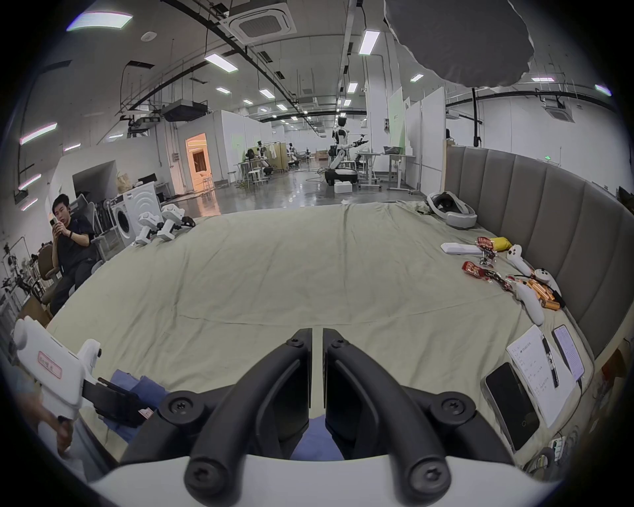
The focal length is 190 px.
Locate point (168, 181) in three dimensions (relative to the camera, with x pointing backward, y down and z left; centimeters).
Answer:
(-543.1, -279.5, 575.6)

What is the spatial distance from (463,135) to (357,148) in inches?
223.80

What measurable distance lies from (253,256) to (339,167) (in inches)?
164.32

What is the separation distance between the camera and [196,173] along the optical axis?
6.026 m

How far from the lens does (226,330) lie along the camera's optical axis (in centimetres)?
31.5

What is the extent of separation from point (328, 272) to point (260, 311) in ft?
0.634

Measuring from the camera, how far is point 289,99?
18.882 feet

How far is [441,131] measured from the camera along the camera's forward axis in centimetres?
184.3

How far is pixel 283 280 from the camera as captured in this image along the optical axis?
44.6cm

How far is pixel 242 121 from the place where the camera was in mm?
5879

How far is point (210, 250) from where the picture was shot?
619 mm

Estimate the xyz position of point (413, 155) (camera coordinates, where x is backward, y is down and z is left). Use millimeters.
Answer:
(-3097, -1966, -1930)

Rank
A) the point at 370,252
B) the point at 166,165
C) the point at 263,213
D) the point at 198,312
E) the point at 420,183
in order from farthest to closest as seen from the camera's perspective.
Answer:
the point at 166,165 > the point at 420,183 > the point at 263,213 > the point at 370,252 > the point at 198,312

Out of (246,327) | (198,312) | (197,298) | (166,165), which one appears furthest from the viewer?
(166,165)

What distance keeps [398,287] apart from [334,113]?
7.634 m

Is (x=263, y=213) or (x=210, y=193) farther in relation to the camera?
(x=210, y=193)

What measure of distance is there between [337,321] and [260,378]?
29.2cm

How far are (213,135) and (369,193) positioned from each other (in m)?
6.243

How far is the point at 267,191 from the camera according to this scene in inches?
170.52

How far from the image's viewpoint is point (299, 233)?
2.239ft

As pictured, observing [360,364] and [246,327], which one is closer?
[360,364]

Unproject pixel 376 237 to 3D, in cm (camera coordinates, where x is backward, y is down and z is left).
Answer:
(-61.4, -5.7, -20.0)

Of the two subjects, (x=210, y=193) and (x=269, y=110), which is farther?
(x=269, y=110)
